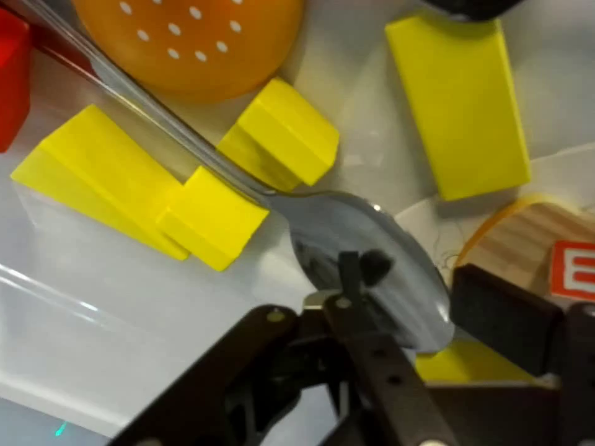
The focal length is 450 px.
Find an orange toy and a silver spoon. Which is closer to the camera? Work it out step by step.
Orange toy: at (201, 48), depth ≈ 13.6 cm
Silver spoon: at (339, 223), depth ≈ 16.3 cm
Depths: 13.6 < 16.3
Answer: orange toy
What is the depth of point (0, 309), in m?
0.253
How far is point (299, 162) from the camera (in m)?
0.146
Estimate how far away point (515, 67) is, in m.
0.143
